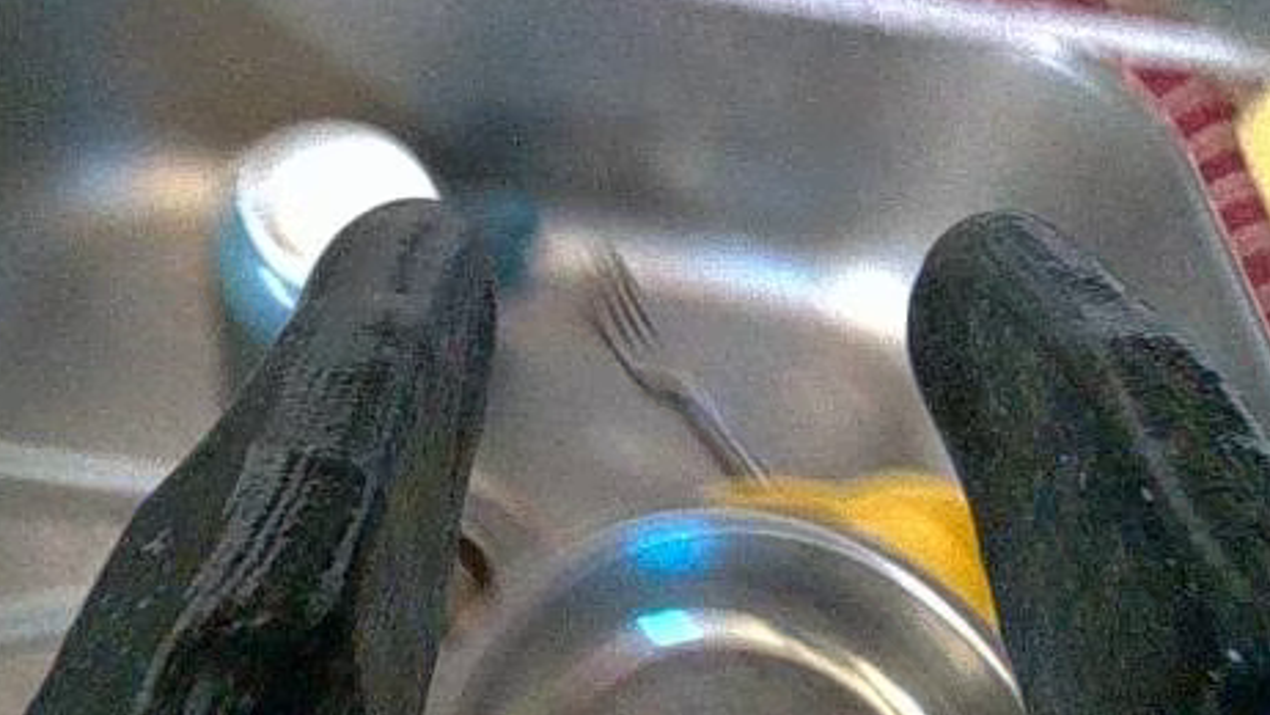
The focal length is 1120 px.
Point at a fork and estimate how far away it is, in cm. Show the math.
Pixel: (619, 314)
Edge pixels: (595, 274), (731, 474)
Span in pixels = √((731 - 595)² + (474 - 274)²) = 242 px
True span ≈ 8.7 cm
Depth = focal length × true span / span in pixels = 1120 × 8.7 / 242 = 40.3 cm
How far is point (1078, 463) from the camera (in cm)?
7.3
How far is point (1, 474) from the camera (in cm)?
32.0
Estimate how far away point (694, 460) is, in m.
0.376
